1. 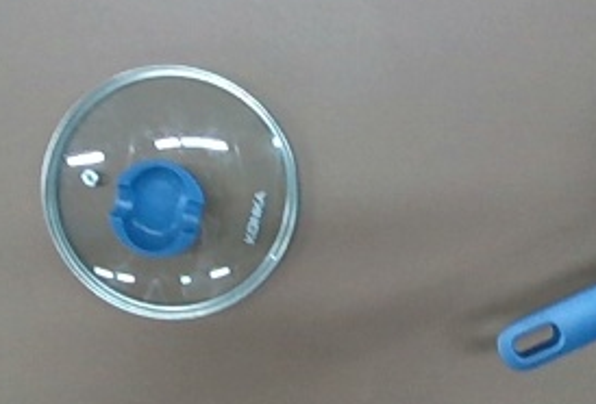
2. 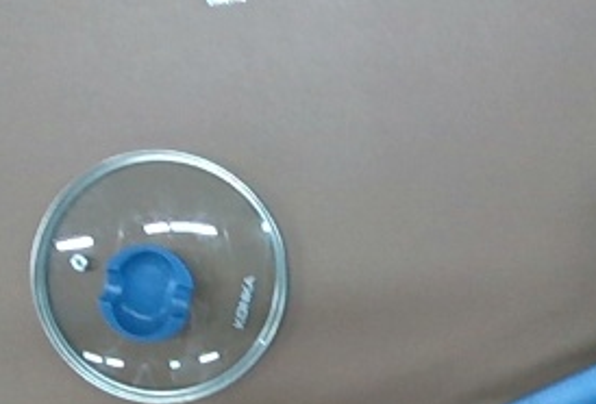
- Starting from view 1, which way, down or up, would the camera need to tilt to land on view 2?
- up
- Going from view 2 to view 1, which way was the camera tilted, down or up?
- down
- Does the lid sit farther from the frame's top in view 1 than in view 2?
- no
